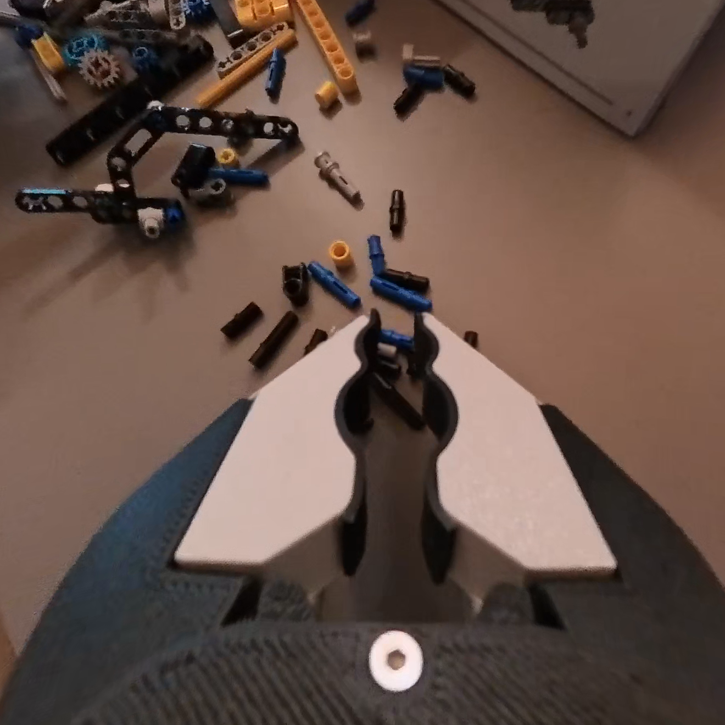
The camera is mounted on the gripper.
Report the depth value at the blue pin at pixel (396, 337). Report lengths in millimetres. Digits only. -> 155
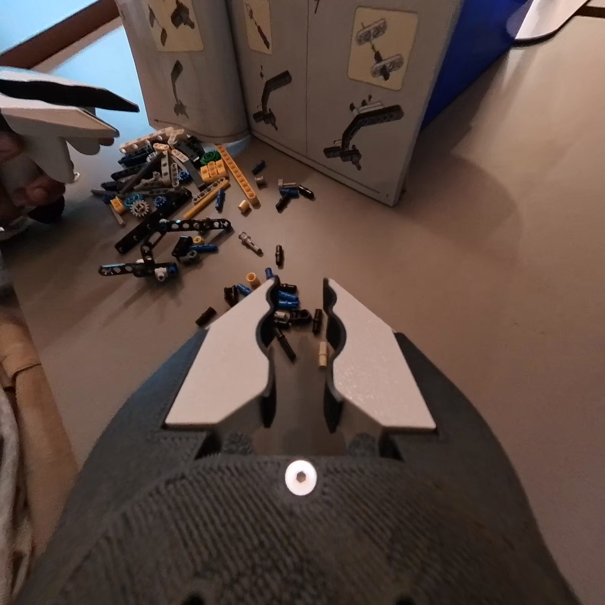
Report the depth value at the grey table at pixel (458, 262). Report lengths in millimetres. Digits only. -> 171
